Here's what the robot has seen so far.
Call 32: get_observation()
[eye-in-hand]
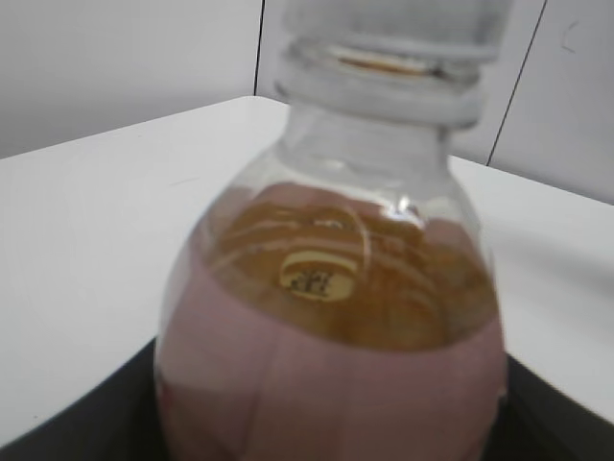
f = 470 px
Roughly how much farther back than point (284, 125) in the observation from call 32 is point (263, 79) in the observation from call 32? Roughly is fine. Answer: about 4 inches
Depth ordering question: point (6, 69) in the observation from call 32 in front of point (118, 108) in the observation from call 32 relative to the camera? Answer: yes
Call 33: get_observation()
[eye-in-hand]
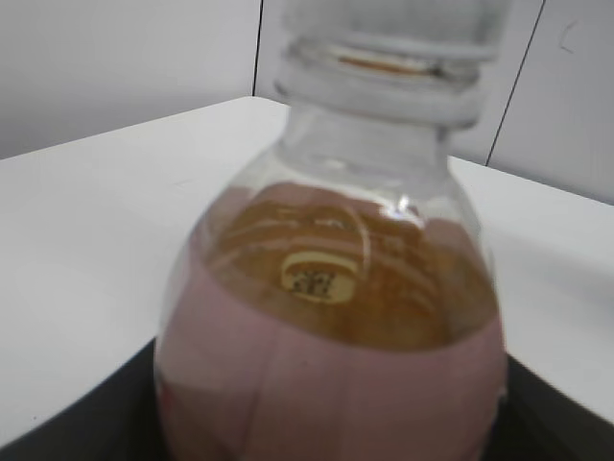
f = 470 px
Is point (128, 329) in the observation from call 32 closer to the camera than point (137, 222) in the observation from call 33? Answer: yes
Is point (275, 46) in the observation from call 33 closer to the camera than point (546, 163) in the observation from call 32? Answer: no
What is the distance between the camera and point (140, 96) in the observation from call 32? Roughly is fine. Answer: about 25 inches
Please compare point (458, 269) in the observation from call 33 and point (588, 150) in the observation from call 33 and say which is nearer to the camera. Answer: point (458, 269) in the observation from call 33
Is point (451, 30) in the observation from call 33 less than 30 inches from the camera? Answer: yes
